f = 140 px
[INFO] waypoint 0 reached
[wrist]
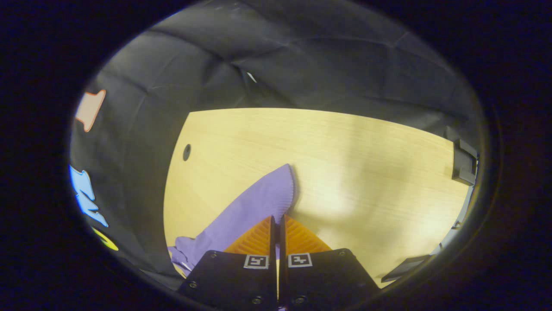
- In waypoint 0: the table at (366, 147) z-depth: 13.8 cm
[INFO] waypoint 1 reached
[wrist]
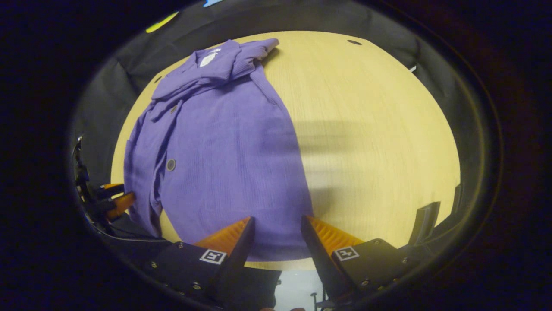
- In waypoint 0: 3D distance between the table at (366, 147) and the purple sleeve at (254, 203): 16.3 cm
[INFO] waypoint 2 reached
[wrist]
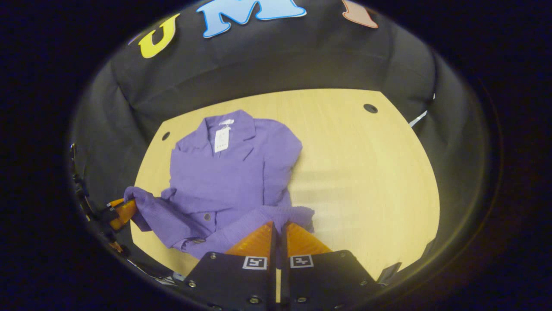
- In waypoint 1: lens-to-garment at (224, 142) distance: 16.5 cm
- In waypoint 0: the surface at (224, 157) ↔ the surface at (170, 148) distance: 37.8 cm
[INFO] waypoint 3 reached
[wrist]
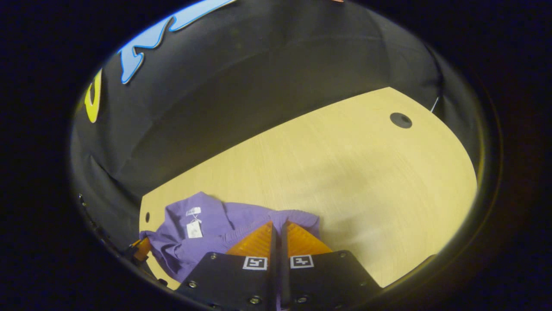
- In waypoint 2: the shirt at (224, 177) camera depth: 28.3 cm
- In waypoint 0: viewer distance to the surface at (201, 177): 26.9 cm
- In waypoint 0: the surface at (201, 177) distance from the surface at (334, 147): 26.6 cm
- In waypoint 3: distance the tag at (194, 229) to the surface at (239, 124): 29.2 cm
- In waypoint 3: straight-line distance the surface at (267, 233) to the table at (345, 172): 15.6 cm
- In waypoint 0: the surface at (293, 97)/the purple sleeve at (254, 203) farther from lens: the surface at (293, 97)
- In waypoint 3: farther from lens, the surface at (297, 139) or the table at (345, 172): the surface at (297, 139)
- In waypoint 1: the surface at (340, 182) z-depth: 13.6 cm
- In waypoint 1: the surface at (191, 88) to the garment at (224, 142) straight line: 14.8 cm
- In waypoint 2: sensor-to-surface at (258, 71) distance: 41.2 cm
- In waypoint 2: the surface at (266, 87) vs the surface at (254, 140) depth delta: 12.0 cm
